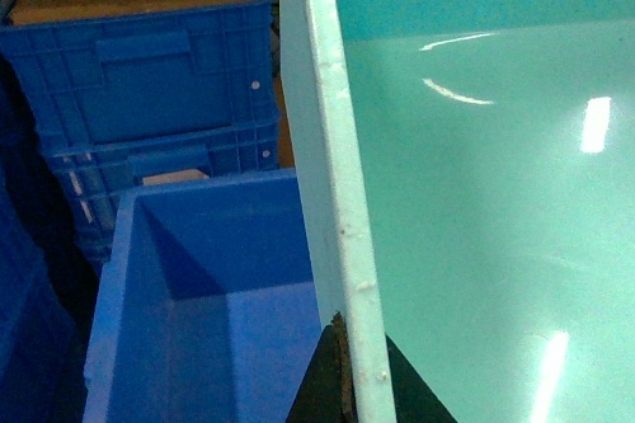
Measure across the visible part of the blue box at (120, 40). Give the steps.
Actual size ≈ 30.2 cm
Endpoints: (6, 58), (271, 18)
Apparent size = √((271 - 6)² + (58 - 18)²) = 268 px
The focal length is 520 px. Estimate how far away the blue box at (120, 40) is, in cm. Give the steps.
Distance = focal length × actual size / apparent size = 520 × 30.2 / 268 = 58.6 cm
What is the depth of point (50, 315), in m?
0.745
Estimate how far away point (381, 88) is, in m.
0.167
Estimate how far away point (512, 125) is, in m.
0.174
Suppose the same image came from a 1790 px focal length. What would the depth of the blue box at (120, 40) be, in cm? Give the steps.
Distance = focal length × actual size / apparent size = 1790 × 30.2 / 268 = 201.7 cm
